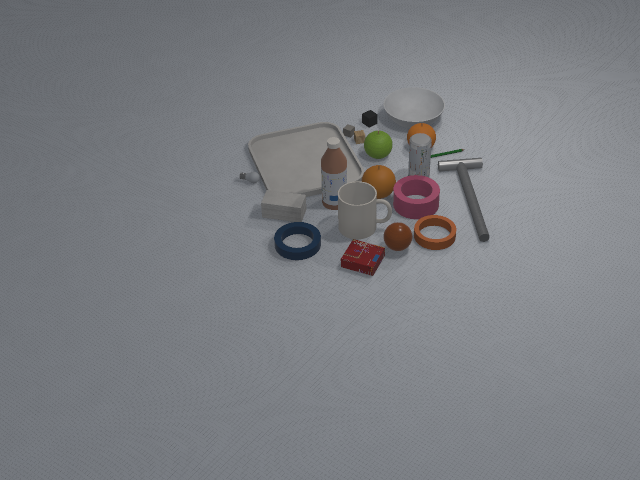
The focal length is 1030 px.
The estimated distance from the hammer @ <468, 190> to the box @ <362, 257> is 36 cm.
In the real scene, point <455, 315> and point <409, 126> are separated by 67 cm, point to point.
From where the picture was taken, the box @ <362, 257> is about 233 cm away.
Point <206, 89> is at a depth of 292 cm.
